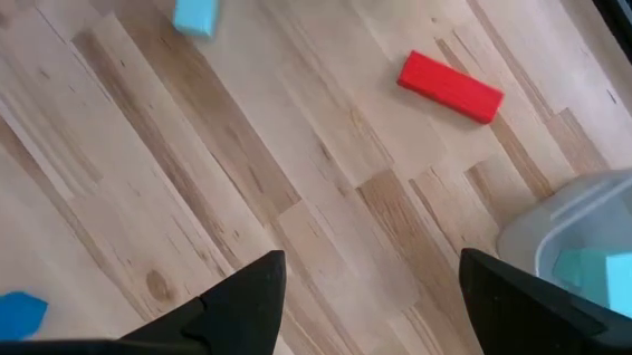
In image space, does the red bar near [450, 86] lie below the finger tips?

No.

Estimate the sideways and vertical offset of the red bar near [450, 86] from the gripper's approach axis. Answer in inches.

Right 3.2 inches and up 1.5 inches.

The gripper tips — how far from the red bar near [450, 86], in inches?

9.9 inches.

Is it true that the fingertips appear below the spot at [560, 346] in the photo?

No.

